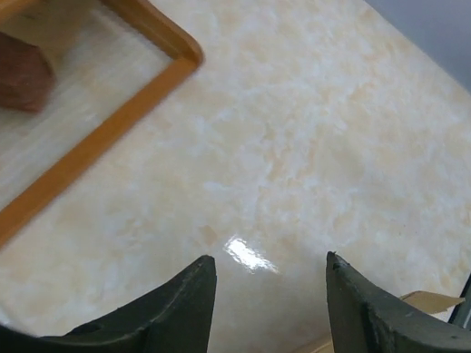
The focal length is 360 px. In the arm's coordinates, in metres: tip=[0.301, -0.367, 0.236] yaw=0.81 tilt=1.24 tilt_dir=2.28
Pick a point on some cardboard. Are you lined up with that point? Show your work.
Cardboard: pixel (49, 24)
Where the gripper would land if lowered straight down: (210, 312)
Gap right in the picture ~ -0.160 m
Gap up in the picture ~ 0.222 m
Picture right, in the arm's axes = (cos(yaw), sin(yaw)) = (cos(0.81), sin(0.81)) = (0.689, 0.724)
Picture up, in the arm's axes = (-sin(yaw), cos(yaw)) = (-0.724, 0.689)
Move = gap right * picture right + gap up * picture up = -0.160 * (0.689, 0.724) + 0.222 * (-0.724, 0.689) = (-0.271, 0.037) m
Target = tip + move = (0.301, -0.367) + (-0.271, 0.037) = (0.030, -0.330) m
Length of the move = sqrt((-0.271)**2 + 0.037**2) = 0.274 m
Lined up (within 0.02 m)? 0.274 >= 0.02, so no
